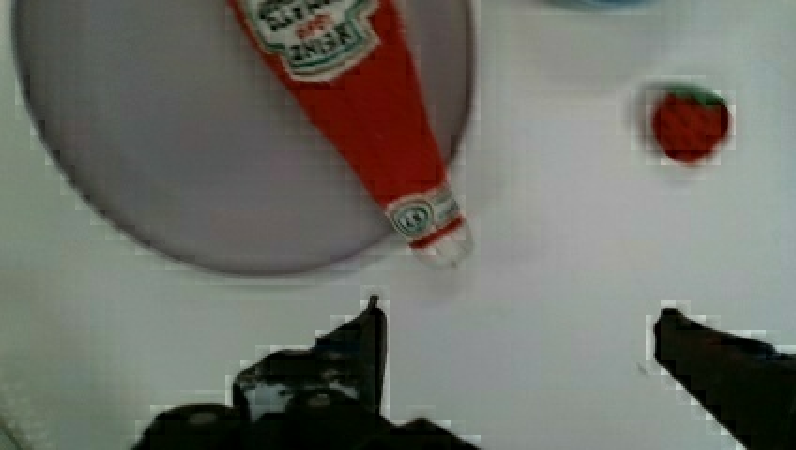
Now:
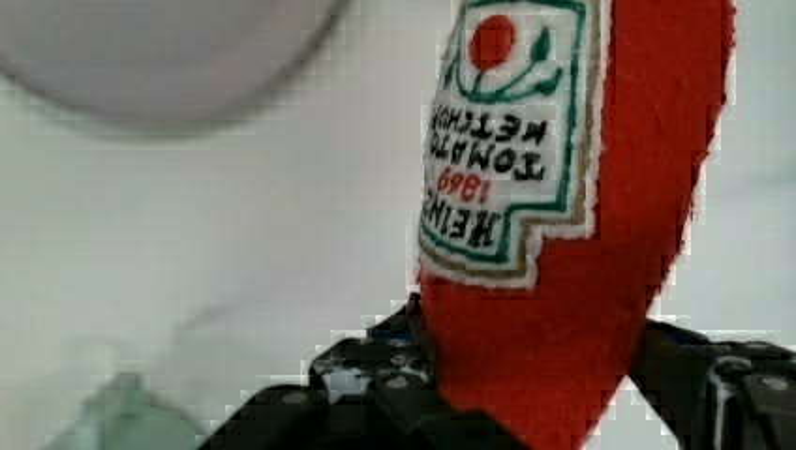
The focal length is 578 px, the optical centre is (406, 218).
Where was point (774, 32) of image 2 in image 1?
out of view
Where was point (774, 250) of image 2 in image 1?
[572, 93]
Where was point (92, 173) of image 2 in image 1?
out of view
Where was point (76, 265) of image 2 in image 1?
out of view
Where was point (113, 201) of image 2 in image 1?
out of view
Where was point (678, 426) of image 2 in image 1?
on the gripper
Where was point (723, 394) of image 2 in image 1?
on the gripper
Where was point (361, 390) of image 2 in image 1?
on the gripper
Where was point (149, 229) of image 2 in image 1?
out of view
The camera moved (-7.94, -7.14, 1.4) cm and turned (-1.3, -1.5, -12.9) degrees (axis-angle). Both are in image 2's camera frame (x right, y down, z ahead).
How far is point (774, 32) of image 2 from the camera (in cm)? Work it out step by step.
In image 1: out of view, so can't triangulate
Depth ≈ 32.0 cm
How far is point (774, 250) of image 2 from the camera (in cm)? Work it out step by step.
In image 1: (572, 93)
Lens distortion: small
Without the rotation = (572, 93) rotated by (1.3, 1.5, 12.9) degrees = (615, 121)
Disparity in x = 615 - 774 = -159 px
Pixels from centre = 615 - 406 = 209 px
Depth = (focal length × move right - pixels from centre × move ahead) / disparity = (578 × (-7.94) - 209 × 1.4) / (-159) = (-4589.32 - 292.6) / (-159) = -4881.92 / (-159) = 30.7 cm
